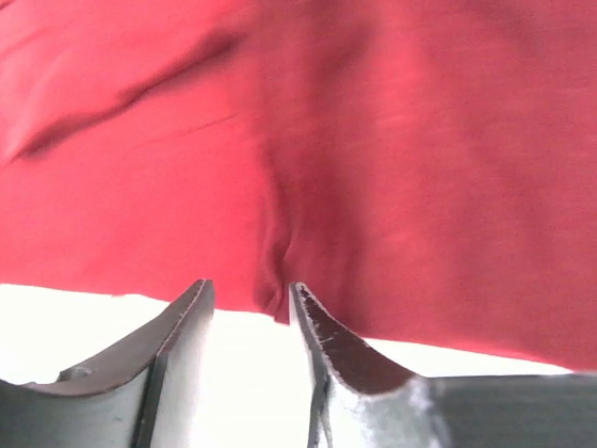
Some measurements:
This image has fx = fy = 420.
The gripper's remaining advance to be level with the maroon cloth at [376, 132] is 5.9 cm.
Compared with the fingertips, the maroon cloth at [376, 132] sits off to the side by 5.1 cm to the right.
